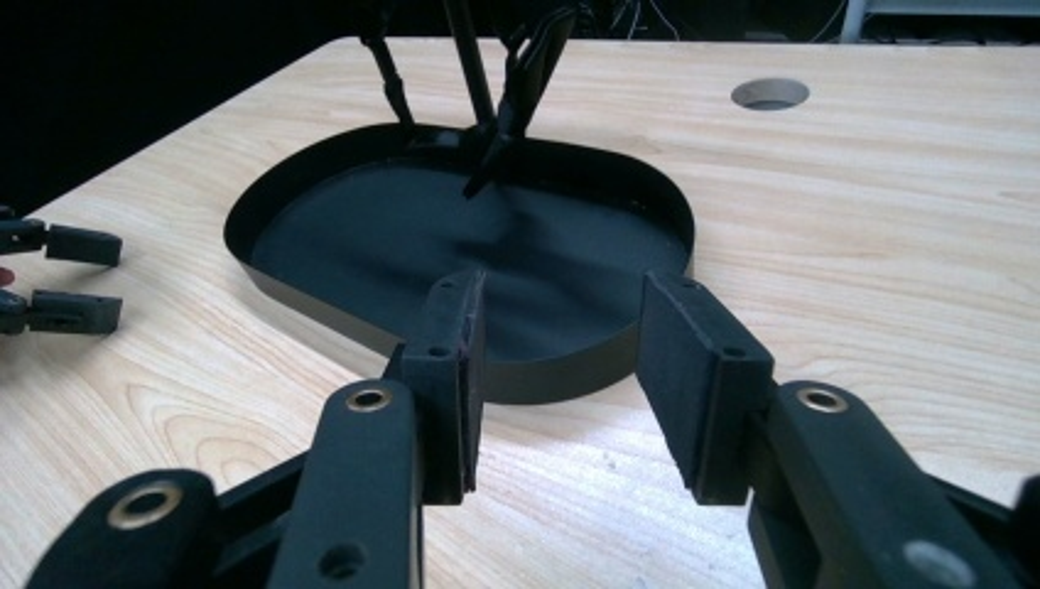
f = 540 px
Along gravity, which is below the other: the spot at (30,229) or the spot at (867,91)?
spot at (867,91)
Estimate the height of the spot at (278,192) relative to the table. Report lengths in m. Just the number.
0.015
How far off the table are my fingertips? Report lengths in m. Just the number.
0.105
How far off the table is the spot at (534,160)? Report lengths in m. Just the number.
0.020
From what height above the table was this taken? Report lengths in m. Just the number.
0.188
